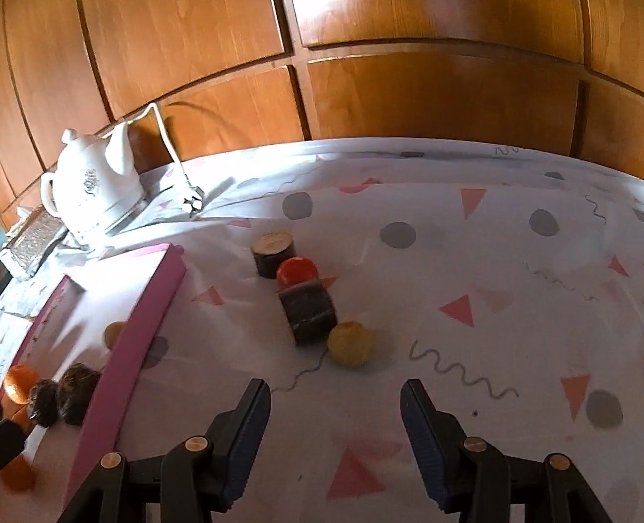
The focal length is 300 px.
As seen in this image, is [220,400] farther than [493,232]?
No

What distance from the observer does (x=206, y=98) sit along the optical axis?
0.398 metres

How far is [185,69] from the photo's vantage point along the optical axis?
1.205 feet

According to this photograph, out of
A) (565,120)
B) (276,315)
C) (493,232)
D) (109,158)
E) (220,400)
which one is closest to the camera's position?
(220,400)

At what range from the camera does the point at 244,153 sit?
41.0 cm

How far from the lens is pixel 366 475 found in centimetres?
11.3

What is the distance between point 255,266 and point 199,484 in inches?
7.90

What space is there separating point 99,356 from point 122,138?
33.1 cm

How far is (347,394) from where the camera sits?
5.93 inches

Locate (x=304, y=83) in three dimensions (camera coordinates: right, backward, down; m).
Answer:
(-0.025, -0.367, -0.247)

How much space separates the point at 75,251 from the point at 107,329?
0.355 meters

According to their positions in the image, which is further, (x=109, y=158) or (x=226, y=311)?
(x=109, y=158)

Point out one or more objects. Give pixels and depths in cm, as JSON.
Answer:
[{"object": "small yellow fruit", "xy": [351, 343], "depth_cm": 15.6}, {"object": "red tomato", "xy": [297, 270], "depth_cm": 20.8}]

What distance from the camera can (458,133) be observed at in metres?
0.351

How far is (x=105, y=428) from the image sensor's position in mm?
128

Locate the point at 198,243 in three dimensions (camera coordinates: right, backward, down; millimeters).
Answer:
(-121, -281, -20)

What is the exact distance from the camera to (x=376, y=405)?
0.143 m

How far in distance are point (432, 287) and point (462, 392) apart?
3.21 inches
